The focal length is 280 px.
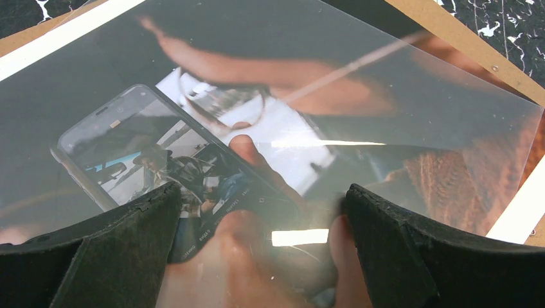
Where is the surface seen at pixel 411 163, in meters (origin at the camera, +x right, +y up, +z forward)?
(0.086, -0.004, 0.163)

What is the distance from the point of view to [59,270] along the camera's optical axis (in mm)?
63

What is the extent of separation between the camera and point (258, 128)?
0.558 ft

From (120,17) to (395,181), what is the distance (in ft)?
0.723

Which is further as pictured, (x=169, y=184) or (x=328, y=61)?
(x=328, y=61)

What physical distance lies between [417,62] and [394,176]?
0.290ft

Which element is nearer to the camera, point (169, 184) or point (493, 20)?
point (169, 184)

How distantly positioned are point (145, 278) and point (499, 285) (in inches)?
4.28

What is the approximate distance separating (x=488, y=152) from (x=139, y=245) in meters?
0.196

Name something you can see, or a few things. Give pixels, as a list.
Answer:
- clear sheet (476, 128)

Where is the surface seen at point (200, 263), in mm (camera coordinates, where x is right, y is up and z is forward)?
(-34, -54, 141)

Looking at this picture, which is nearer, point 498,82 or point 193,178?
point 193,178

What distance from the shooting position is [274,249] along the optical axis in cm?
14.4

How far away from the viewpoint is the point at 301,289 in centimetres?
13.7

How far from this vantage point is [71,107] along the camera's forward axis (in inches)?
6.76

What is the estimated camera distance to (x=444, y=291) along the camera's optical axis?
0.068 metres

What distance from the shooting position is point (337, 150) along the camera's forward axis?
0.166m

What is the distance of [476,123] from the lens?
0.571ft
